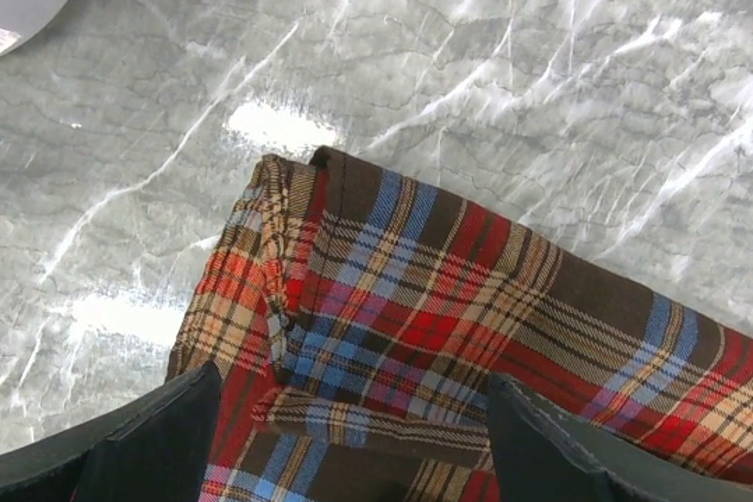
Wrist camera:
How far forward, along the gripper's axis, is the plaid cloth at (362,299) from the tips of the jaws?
Along where the gripper points, the separation between its tips and the plaid cloth is 4.7 centimeters.
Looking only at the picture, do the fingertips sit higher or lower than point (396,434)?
The fingertips are higher in the picture.
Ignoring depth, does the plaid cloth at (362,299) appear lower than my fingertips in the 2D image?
No.
